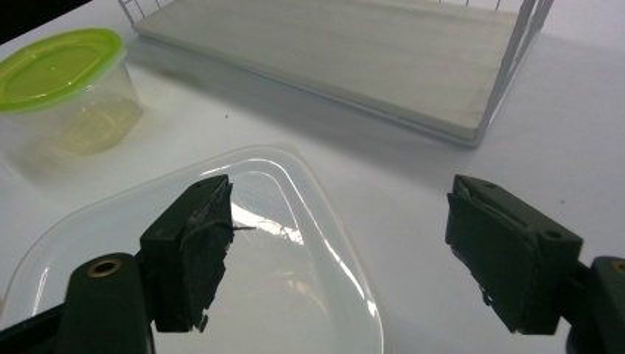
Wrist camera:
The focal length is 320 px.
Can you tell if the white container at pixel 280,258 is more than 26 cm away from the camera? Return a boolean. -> False
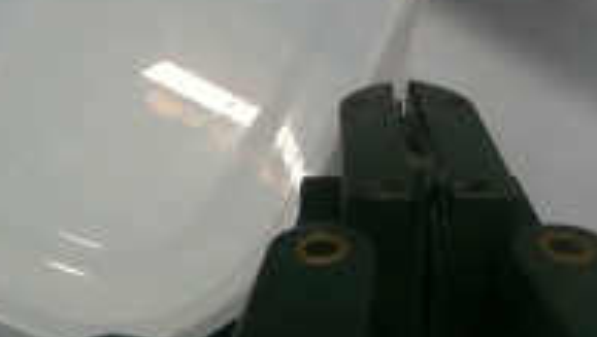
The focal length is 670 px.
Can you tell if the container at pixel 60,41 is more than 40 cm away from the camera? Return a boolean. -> False
